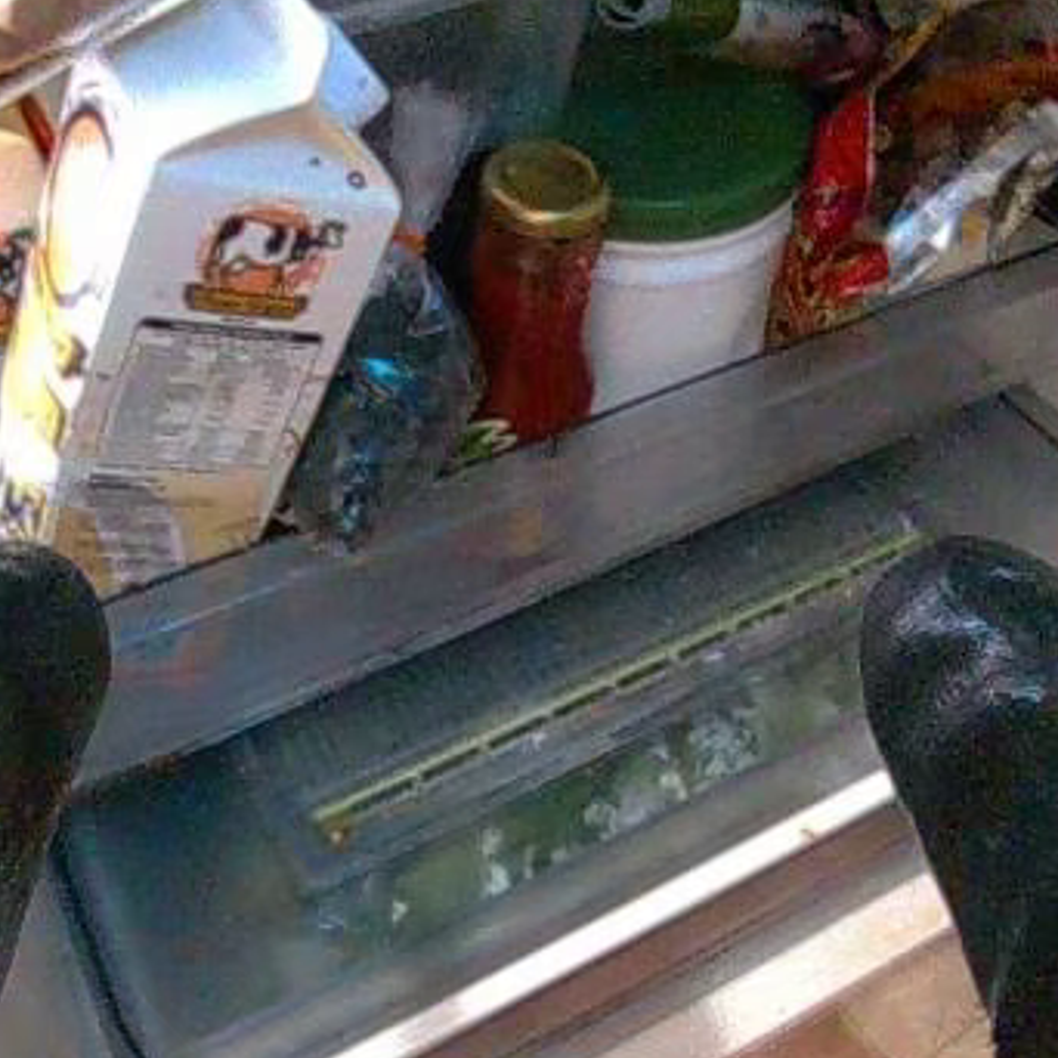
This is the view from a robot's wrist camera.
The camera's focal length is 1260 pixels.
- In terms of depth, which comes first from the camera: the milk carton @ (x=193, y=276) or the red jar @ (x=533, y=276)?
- The milk carton.
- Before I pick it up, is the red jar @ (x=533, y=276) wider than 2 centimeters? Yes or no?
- Yes.
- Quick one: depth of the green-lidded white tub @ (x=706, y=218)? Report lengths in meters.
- About 0.398 meters.
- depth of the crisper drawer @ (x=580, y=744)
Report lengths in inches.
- About 18.8 inches.
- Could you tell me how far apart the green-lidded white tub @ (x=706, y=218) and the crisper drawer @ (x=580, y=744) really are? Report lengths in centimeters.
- About 19.8 centimeters.
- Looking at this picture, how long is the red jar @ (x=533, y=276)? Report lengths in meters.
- About 0.097 meters.
